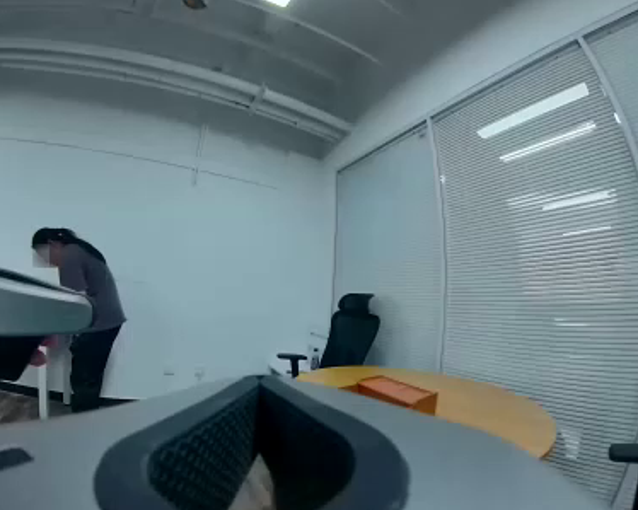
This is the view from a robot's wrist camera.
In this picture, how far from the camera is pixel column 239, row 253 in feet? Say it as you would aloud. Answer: Eight feet.
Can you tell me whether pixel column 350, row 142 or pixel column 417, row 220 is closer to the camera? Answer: Pixel column 417, row 220.
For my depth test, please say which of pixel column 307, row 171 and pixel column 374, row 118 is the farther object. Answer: Pixel column 307, row 171.
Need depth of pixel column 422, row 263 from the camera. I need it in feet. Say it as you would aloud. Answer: Six feet.
